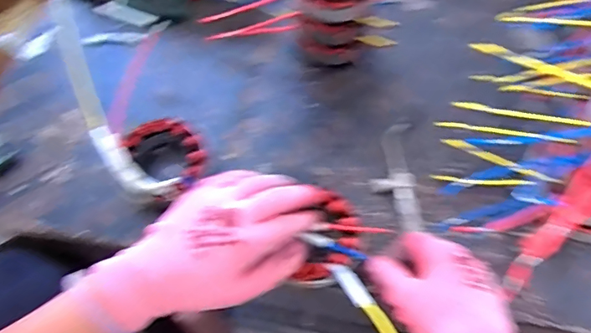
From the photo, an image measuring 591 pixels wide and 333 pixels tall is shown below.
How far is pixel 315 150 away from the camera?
1.619 ft

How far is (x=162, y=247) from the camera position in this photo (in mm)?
352

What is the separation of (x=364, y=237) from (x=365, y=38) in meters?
0.218

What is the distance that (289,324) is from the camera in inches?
32.11

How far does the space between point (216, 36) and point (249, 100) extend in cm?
8.0

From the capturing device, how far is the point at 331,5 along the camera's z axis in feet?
1.529

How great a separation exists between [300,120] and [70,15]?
30.6 cm

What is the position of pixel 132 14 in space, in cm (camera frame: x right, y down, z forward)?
(-19.3, -18.1, 57.5)

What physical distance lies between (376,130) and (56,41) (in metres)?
0.382

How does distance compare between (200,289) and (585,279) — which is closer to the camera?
(200,289)

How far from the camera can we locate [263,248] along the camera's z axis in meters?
0.355

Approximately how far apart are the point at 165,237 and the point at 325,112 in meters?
0.232

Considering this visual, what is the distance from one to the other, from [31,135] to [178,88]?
15.9 centimetres

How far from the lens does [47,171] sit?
487mm

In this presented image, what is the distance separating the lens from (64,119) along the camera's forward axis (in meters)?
0.515

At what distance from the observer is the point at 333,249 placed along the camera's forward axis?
410 millimetres

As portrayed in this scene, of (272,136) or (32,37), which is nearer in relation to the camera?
(272,136)

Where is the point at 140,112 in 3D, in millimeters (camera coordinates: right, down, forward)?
(-161, -56, 501)

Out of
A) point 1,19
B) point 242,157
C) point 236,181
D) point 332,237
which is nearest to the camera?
point 236,181

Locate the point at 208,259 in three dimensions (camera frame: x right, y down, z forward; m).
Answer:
(-0.062, 0.066, 0.341)

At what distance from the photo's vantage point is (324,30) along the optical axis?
0.497m

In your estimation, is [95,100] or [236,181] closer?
[236,181]

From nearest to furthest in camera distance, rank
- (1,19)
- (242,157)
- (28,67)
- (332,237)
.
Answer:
(332,237) → (242,157) → (28,67) → (1,19)
